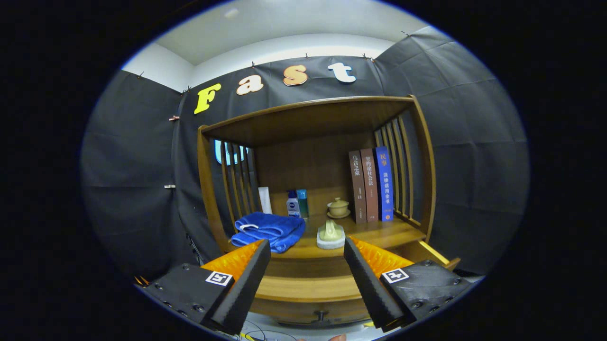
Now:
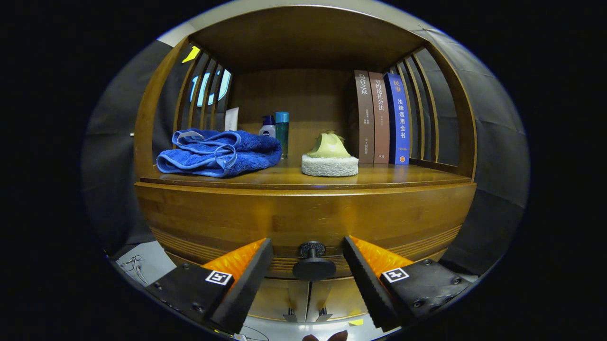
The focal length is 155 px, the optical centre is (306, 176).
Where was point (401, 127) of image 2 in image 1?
[386, 195]
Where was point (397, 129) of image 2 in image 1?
[383, 198]
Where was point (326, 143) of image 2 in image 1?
[327, 233]
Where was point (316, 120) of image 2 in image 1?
[326, 186]
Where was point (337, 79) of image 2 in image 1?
[339, 146]
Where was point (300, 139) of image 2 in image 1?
[317, 203]
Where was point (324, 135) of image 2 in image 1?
[327, 226]
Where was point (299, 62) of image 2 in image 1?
[305, 137]
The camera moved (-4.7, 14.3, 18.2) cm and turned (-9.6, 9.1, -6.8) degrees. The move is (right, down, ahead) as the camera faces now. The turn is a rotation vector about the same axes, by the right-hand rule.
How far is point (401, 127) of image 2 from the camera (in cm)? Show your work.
In image 1: (386, 195)
Lens distortion: too large to triangulate
Depth ~ 28.7 cm
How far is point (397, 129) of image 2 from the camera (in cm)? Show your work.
In image 1: (383, 198)
Lens distortion: too large to triangulate
Depth ~ 28.9 cm
